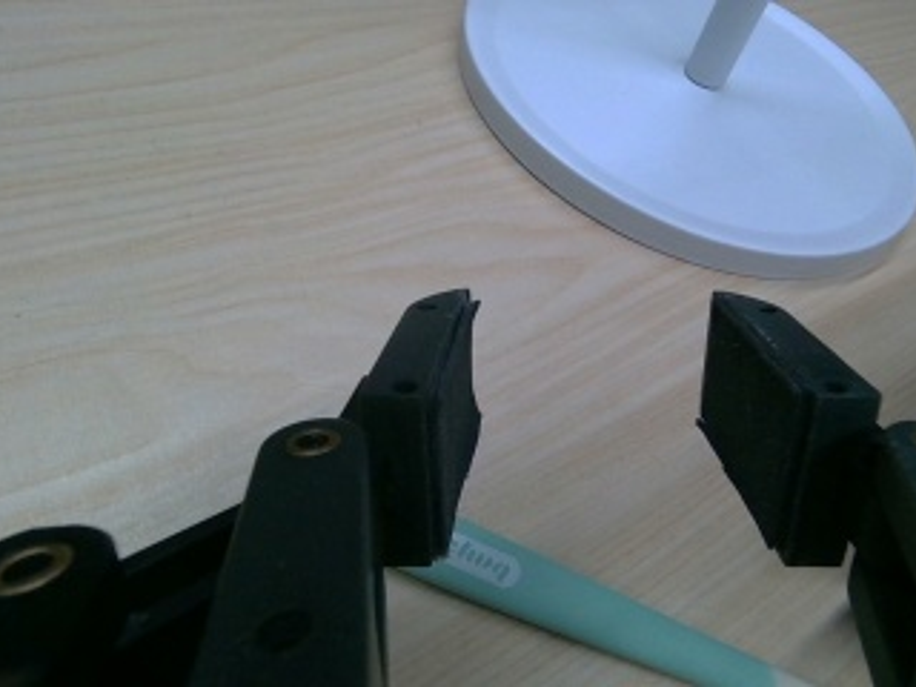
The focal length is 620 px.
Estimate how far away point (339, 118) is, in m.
0.211
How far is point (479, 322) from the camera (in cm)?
17.9
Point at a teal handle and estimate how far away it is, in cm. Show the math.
Position in the image: (496, 573)
Edges: (594, 645), (616, 592)
Span in pixels = sqrt((616 - 594)**2 + (645 - 592)**2) = 57 px
True span ~ 1.2 cm
Depth = focal length * true span / span in pixels = 620 * 1.2 / 57 = 13.1 cm
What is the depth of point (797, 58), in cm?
30.5
